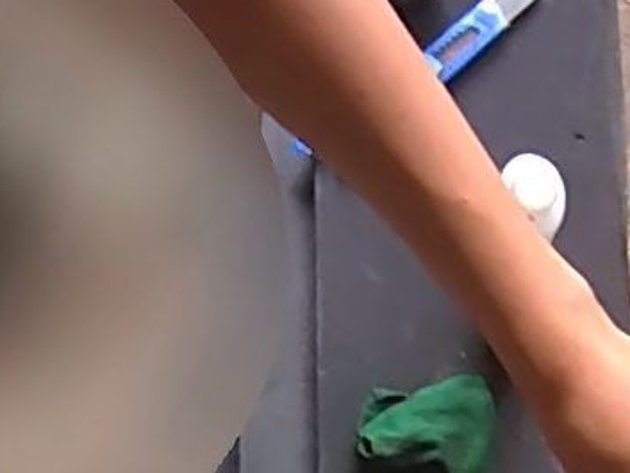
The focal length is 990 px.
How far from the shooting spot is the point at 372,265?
505mm

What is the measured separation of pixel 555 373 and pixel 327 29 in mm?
135

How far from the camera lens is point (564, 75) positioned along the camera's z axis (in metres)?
0.522

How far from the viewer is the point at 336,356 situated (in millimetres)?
496

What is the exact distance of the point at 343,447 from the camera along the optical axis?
483mm

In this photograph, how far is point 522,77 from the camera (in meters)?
0.524

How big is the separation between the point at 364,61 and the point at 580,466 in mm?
157

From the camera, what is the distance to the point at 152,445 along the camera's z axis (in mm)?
548

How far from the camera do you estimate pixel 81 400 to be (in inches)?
21.73

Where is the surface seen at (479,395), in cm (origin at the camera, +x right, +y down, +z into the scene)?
(7.9, 7.5, 47.7)

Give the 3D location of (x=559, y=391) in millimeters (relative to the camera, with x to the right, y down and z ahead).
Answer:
(82, 52, 330)

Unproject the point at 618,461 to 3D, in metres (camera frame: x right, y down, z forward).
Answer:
(0.100, 0.074, 0.327)

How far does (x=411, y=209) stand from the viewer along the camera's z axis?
333 mm

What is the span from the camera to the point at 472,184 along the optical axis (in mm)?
325
